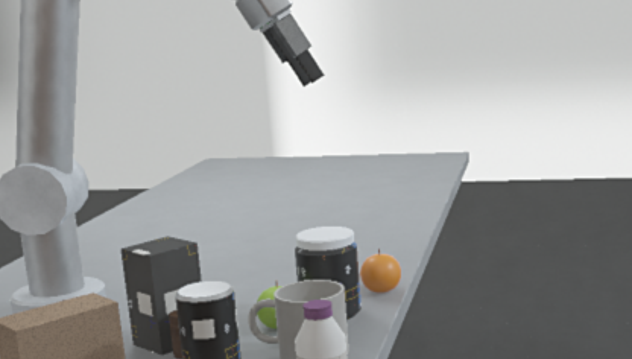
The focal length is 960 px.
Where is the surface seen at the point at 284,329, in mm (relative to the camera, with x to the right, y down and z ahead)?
(-37, 185, 1186)

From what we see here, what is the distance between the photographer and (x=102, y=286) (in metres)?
1.481

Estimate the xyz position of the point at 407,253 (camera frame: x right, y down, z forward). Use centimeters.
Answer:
(15.8, 12.7, 164.2)

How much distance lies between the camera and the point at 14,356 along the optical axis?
112.2cm

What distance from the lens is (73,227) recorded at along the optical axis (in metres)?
1.455

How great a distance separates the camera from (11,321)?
3.731ft

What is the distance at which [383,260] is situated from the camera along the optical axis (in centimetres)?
142.0

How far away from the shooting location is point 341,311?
1190 mm

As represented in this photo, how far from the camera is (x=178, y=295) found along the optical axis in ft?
3.640

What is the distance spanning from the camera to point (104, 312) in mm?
1167

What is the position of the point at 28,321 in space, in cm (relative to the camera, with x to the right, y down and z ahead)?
(-32.3, 16.2, 113.2)

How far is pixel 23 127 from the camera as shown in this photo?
4.595 ft
